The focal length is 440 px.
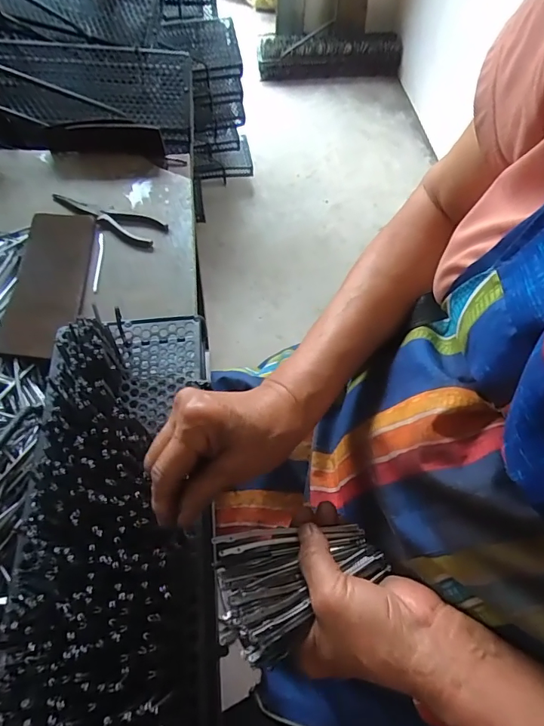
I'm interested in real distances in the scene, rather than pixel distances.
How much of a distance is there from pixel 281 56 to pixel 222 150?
2.541ft

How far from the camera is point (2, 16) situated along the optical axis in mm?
767

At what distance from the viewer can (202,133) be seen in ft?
4.366

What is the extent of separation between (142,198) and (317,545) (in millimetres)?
586

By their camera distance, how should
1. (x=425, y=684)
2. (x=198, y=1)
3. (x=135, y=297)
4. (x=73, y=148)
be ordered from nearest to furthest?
(x=425, y=684), (x=135, y=297), (x=73, y=148), (x=198, y=1)

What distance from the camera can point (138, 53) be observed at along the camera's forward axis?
2.607 ft

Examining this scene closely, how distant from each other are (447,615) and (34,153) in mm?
835

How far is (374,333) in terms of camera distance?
339 mm

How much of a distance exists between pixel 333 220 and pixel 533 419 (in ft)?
4.497

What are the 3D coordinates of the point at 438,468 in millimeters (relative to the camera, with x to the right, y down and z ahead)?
(98, 62, 263)

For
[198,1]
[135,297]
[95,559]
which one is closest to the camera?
[95,559]

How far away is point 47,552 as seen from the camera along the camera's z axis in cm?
29.8

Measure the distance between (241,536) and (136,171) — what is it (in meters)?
0.621

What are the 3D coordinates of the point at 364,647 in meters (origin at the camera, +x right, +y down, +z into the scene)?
(0.051, 0.158, 0.246)

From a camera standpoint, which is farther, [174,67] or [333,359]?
[174,67]

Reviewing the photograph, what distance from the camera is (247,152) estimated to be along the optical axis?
145.7cm

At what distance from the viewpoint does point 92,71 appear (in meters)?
0.780

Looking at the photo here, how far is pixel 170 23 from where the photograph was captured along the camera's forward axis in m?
1.147

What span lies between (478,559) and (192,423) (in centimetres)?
18.2

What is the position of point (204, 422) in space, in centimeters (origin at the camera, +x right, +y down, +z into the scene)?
(-4.2, 3.7, 27.6)

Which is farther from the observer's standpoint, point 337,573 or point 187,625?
point 187,625

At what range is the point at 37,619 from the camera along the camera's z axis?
277mm

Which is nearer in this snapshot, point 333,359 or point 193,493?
point 193,493
